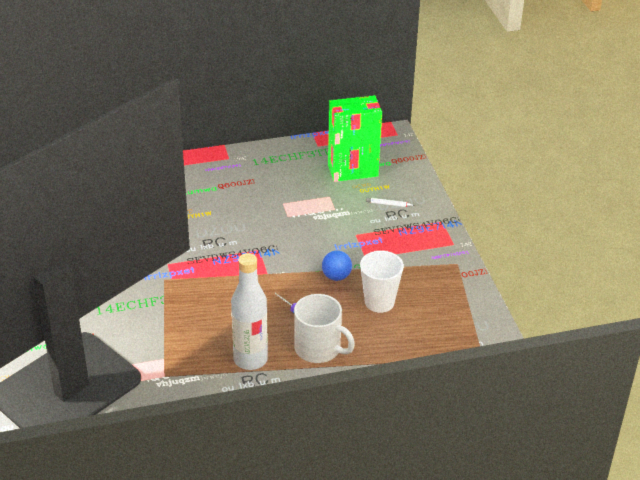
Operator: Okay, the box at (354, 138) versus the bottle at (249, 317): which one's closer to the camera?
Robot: bottle
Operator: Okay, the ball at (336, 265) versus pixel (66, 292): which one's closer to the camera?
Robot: pixel (66, 292)
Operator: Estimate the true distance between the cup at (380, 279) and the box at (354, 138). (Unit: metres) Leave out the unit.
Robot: 0.41
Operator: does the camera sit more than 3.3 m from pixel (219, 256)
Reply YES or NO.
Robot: NO
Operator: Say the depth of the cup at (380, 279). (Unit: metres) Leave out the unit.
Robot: 2.23
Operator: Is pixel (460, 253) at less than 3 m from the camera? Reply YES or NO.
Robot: YES
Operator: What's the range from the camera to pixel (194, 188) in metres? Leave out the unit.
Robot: 2.56
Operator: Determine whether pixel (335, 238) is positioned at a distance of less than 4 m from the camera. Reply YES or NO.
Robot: YES
